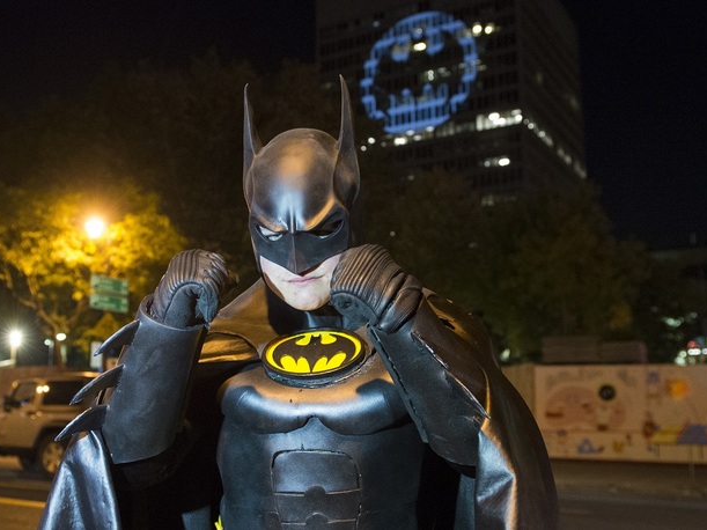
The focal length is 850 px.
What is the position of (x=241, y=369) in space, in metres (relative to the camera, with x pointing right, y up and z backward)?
(-0.36, -0.34, -2.72)

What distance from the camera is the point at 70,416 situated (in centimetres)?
1524

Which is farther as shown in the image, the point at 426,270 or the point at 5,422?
the point at 426,270

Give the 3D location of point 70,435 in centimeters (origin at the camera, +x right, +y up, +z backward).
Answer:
(-81, -49, -244)

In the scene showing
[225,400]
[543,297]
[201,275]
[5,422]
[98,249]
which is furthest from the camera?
[543,297]

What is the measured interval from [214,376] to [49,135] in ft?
72.1

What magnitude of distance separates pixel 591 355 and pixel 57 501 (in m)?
17.2

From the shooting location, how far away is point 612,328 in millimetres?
36084

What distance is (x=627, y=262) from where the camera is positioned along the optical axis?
36212mm

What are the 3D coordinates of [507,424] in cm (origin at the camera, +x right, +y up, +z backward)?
(42, -43, -231)

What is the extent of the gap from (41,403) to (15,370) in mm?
11969

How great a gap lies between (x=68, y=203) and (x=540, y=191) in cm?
2186

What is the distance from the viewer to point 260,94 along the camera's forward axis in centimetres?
2361

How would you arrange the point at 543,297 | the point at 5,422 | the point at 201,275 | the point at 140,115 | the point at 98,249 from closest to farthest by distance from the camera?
the point at 201,275
the point at 5,422
the point at 98,249
the point at 140,115
the point at 543,297

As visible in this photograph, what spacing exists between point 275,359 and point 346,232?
0.45 meters

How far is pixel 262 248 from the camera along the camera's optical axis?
2663 mm

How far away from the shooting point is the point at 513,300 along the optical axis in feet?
113

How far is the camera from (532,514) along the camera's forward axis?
225cm

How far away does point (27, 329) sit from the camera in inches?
1299

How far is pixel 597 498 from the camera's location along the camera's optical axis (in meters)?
13.6

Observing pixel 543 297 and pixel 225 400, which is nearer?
pixel 225 400

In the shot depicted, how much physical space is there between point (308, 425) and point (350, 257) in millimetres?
616

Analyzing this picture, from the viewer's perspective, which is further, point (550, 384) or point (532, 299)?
point (532, 299)
